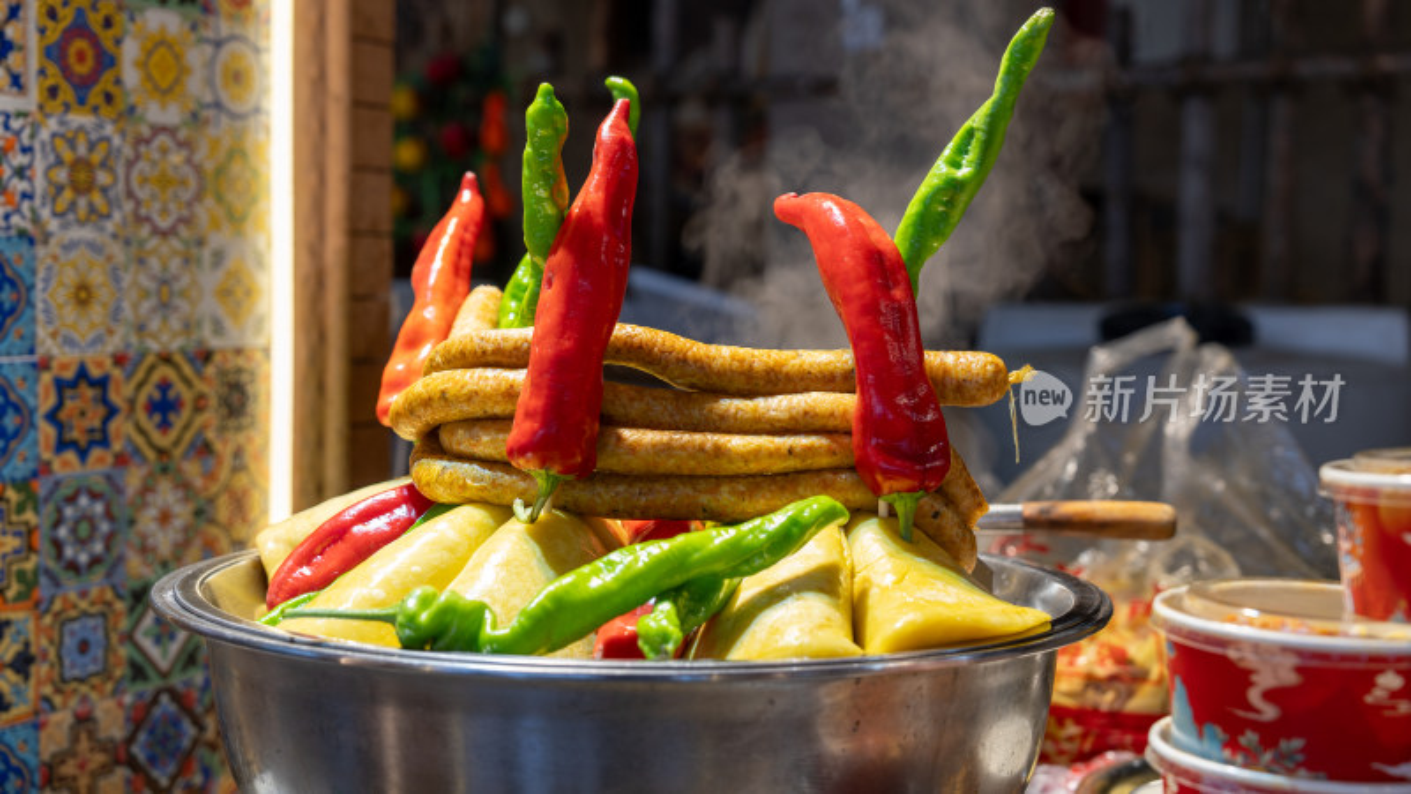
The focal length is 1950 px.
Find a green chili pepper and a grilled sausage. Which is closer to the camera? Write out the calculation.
Green chili pepper: pixel (602, 586), depth ≈ 71.6 cm
Grilled sausage: pixel (732, 366), depth ≈ 79.4 cm
Compare the depths: 71.6 < 79.4
Answer: green chili pepper
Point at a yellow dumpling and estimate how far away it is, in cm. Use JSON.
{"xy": [403, 572], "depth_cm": 75.9}
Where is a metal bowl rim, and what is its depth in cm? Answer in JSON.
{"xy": [461, 664], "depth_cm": 65.2}
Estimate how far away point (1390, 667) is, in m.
0.68
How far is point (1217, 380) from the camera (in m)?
1.18
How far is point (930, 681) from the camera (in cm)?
68.5
